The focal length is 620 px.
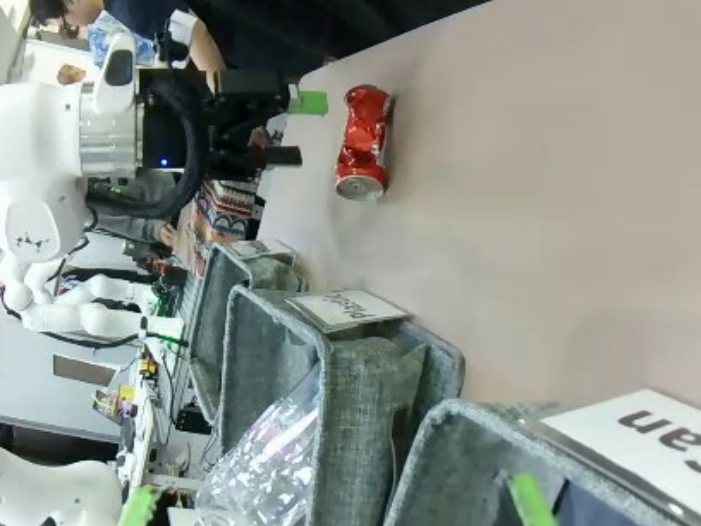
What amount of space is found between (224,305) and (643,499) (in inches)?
35.64

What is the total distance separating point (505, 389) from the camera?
405mm

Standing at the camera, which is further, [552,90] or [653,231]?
[552,90]

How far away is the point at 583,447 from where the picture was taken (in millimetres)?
237

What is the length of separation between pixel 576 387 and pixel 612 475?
137 millimetres

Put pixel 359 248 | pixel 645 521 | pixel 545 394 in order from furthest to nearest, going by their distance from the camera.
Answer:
1. pixel 359 248
2. pixel 545 394
3. pixel 645 521

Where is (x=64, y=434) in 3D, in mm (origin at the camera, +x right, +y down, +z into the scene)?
(-2280, 1335, 4444)

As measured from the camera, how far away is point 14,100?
1.499ft

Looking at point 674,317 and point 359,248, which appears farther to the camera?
point 359,248

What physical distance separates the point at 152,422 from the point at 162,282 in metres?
0.786

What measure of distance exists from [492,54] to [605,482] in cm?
40.2

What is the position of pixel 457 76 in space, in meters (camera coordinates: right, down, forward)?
(0.101, -0.176, 0.562)

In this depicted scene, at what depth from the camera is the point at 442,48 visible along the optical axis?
60.3cm

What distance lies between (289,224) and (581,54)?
0.598m

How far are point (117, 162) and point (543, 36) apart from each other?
1.196ft

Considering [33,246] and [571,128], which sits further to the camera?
[33,246]

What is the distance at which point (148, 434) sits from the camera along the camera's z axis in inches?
93.66

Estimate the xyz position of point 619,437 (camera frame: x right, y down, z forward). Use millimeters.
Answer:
(116, 72, 242)

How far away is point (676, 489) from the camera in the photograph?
194 millimetres

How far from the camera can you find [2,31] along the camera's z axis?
14.676ft

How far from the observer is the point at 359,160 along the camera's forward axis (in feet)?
2.093

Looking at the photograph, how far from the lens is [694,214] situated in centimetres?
29.3

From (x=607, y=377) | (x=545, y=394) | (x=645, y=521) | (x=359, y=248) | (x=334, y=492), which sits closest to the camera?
(x=645, y=521)
